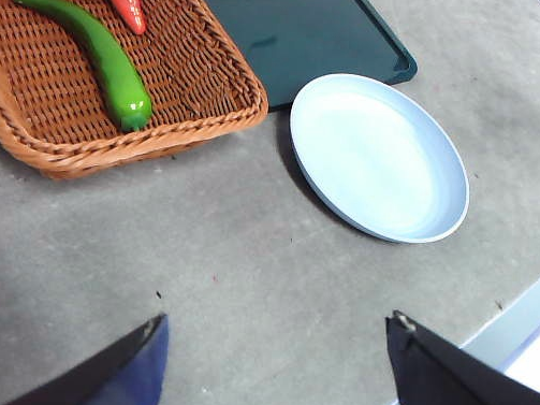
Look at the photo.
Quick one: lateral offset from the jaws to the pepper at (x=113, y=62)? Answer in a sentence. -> The horizontal offset in the image from the tool tip to the pepper at (x=113, y=62) is 5.0 in left.
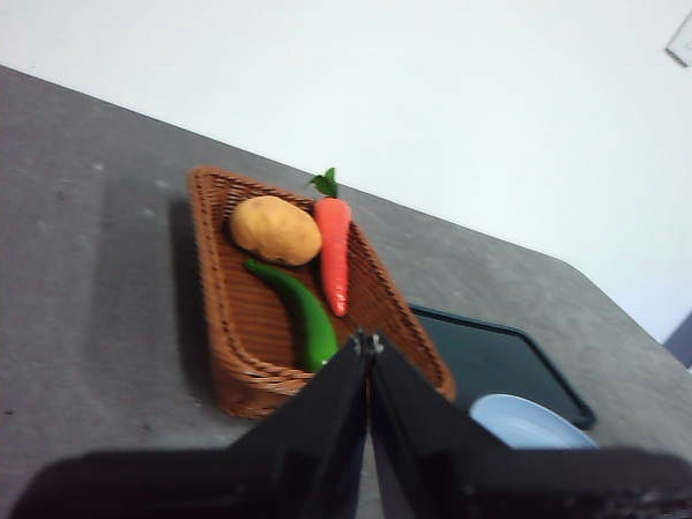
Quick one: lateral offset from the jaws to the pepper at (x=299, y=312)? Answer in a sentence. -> The horizontal offset in the image from the tool tip to the pepper at (x=299, y=312) is 2.3 in left.
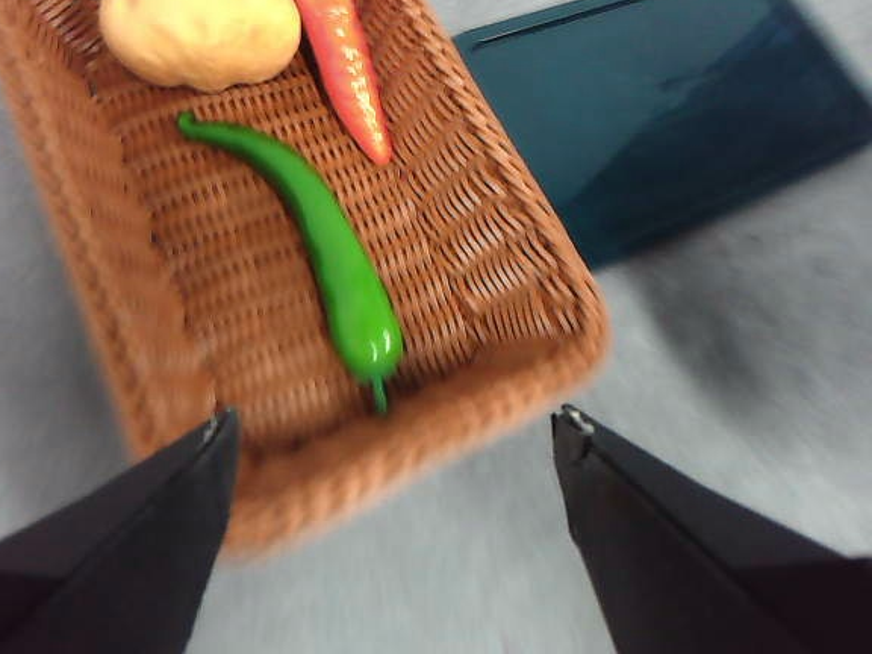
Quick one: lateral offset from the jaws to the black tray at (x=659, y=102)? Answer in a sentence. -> The horizontal offset in the image from the tool tip to the black tray at (x=659, y=102) is 6.2 in right.
